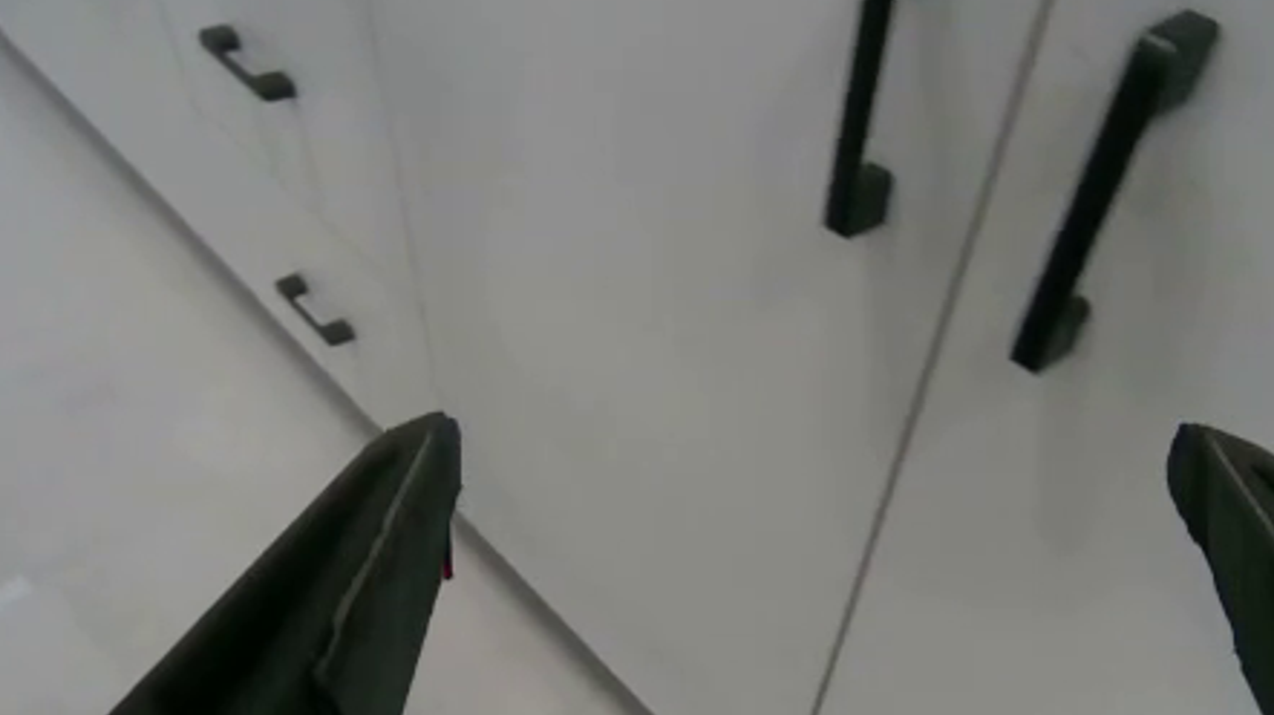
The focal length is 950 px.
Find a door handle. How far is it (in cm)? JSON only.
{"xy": [1174, 44], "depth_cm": 21.9}
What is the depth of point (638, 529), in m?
0.601
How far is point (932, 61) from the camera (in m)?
0.295
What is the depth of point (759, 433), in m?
0.455
